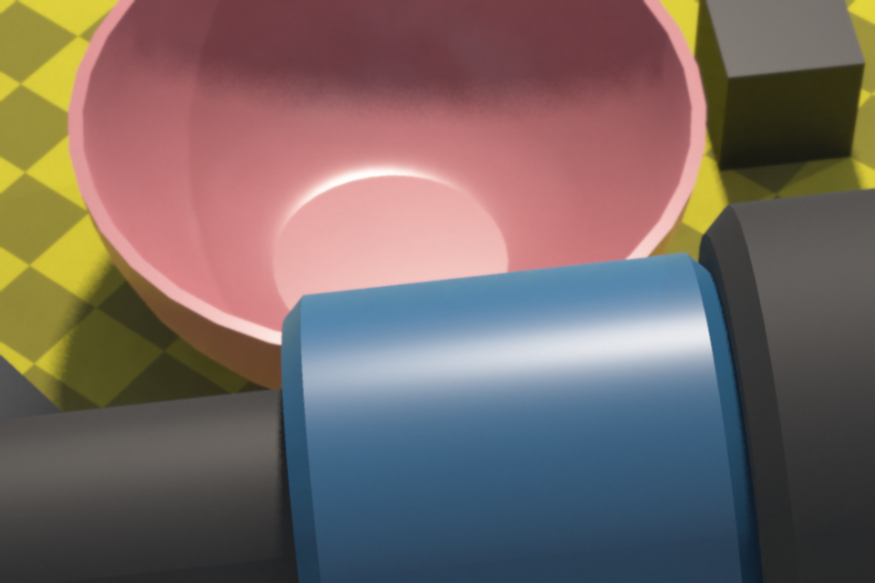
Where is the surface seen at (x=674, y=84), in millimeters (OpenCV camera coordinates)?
(50, -44, 636)

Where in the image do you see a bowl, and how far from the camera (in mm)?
(374, 148), 681 mm

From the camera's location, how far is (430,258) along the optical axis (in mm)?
661

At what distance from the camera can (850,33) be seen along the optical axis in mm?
668

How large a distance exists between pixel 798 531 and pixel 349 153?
0.317 m

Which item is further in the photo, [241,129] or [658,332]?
[241,129]

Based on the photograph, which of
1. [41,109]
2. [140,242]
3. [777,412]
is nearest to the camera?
[777,412]

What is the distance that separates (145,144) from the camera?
2.139 ft

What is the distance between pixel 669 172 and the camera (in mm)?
633

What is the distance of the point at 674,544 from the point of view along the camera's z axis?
382mm

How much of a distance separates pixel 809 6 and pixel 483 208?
86 millimetres

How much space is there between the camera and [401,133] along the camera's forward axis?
2.238ft

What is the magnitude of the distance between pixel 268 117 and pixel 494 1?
5.7 centimetres

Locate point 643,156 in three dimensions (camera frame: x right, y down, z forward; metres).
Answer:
(0.045, -0.029, 0.648)

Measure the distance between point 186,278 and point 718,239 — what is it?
0.257 m

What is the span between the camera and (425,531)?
0.382 m

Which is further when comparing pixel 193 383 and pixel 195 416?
pixel 193 383

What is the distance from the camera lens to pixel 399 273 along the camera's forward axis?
0.658 metres
